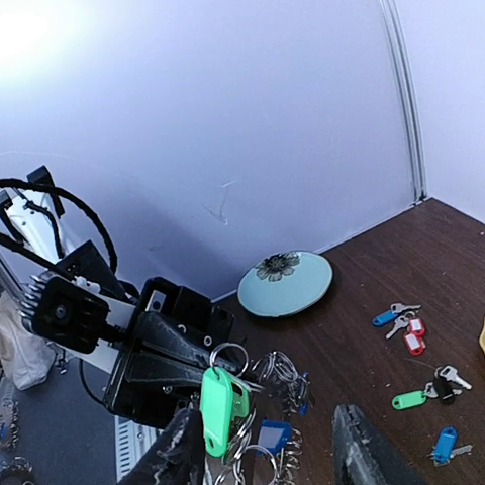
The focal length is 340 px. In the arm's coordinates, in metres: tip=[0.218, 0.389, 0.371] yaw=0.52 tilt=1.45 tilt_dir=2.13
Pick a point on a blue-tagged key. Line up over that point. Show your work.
Blue-tagged key: at (443, 450)
Going straight down, the gripper lands: below the picture
Error right in the picture ≈ 0.124 m
Error up in the picture ≈ 0.100 m
Picture right, in the arm's axes = (cos(yaw), sin(yaw)) = (cos(0.52), sin(0.52)) = (0.868, 0.497)
Picture up, in the arm's axes = (-sin(yaw), cos(yaw)) = (-0.497, 0.868)
Move = error right · picture right + error up · picture up = 0.124 · (0.868, 0.497) + 0.100 · (-0.497, 0.868) = (0.058, 0.148) m
Target = tip + move = (0.218, 0.389) + (0.058, 0.148) = (0.276, 0.537) m
Distance to move = √(0.058² + 0.148²) = 0.159 m
Lined up already (within 0.02 m)? 0.159 ≥ 0.02, so no
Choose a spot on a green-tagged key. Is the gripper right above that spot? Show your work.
Green-tagged key: at (411, 399)
Going straight down, the gripper lands: below the picture
Error right in the picture ≈ 0.106 m
Error up in the picture ≈ 0.188 m
Picture right, in the arm's axes = (cos(yaw), sin(yaw)) = (cos(0.52), sin(0.52)) = (0.868, 0.497)
Picture up, in the arm's axes = (-sin(yaw), cos(yaw)) = (-0.497, 0.868)
Move = error right · picture right + error up · picture up = 0.106 · (0.868, 0.497) + 0.188 · (-0.497, 0.868) = (-0.001, 0.216) m
Target = tip + move = (0.218, 0.389) + (-0.001, 0.216) = (0.217, 0.605) m
Distance to move = √((-0.001)² + 0.216²) = 0.216 m
Lined up (within 0.02 m)? 0.216 ≥ 0.02, so no
